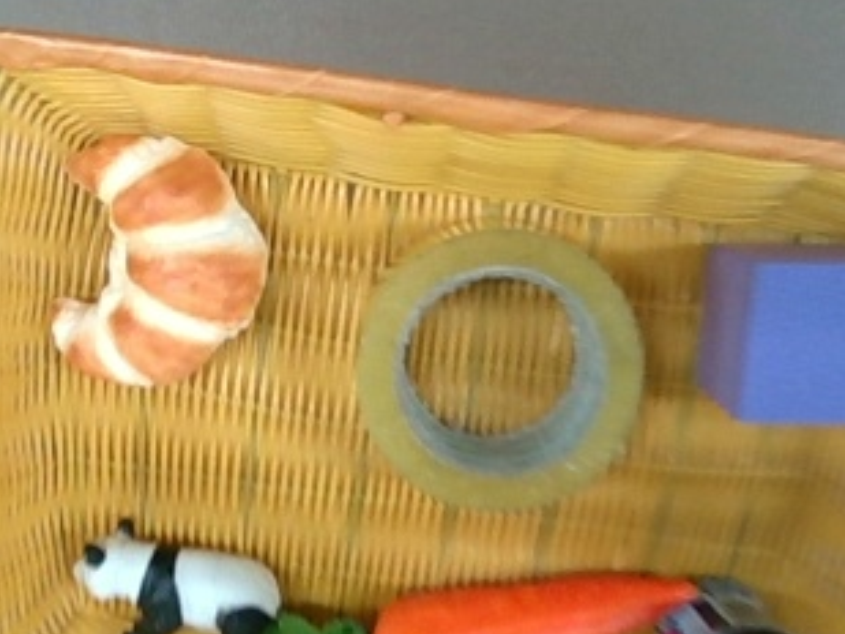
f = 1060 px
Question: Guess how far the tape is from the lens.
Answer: About 0.424 metres.

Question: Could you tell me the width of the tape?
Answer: About 0.109 metres.

